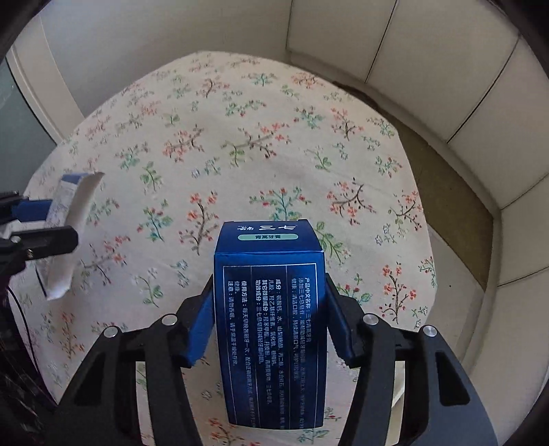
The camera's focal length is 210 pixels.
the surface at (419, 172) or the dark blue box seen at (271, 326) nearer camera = The dark blue box seen at (271, 326)
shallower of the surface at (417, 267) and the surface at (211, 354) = The surface at (211, 354)
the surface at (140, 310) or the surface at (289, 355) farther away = The surface at (140, 310)
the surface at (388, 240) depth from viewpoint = 19.7 cm
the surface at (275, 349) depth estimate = 9.1 cm
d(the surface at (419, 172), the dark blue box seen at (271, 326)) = 75.2 cm
